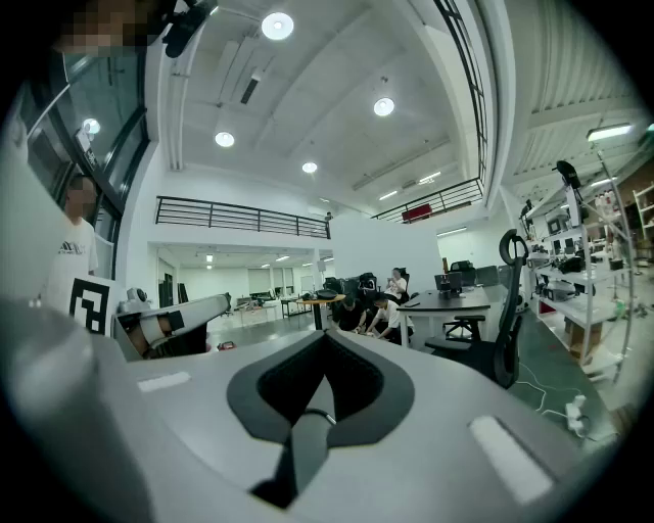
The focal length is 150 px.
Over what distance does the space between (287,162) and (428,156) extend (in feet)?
20.430

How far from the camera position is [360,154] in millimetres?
5688

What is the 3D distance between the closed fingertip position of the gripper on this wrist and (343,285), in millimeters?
4868

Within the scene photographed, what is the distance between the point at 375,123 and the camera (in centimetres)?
415.8

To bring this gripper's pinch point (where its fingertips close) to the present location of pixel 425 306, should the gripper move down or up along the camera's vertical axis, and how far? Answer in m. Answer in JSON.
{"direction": "down", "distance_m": 0.391}

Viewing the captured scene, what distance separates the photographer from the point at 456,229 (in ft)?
14.876

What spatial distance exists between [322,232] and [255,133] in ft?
15.162

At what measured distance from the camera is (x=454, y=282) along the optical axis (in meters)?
1.417

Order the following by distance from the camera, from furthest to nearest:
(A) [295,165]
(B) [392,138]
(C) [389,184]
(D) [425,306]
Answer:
(C) [389,184]
(A) [295,165]
(B) [392,138]
(D) [425,306]

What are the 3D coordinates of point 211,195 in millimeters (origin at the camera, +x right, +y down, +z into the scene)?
(-3833, -2021, 4177)

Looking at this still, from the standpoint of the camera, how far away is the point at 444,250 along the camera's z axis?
5038 millimetres

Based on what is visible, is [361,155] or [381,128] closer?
[381,128]

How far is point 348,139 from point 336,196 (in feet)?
9.703

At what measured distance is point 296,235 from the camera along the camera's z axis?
550.6 centimetres

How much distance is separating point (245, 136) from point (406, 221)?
666.9cm

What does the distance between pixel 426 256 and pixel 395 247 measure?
93.0 centimetres

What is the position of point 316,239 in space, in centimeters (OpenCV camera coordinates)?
(-44.8, -68.9, 603.0)

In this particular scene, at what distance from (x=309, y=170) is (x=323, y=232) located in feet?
8.819

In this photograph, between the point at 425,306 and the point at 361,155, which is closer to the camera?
the point at 425,306

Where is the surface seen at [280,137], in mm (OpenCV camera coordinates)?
(-1664, -4229, 4531)

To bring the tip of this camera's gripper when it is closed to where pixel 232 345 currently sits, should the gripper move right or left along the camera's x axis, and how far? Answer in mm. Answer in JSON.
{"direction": "left", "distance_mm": 1110}

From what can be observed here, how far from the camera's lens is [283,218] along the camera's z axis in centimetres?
556.2

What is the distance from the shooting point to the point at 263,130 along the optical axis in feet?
13.344

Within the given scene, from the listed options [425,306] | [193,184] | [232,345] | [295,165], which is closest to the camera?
[425,306]

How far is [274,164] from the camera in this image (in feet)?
17.997

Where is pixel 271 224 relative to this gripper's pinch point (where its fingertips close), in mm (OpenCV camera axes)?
(-1986, -1215, 5116)
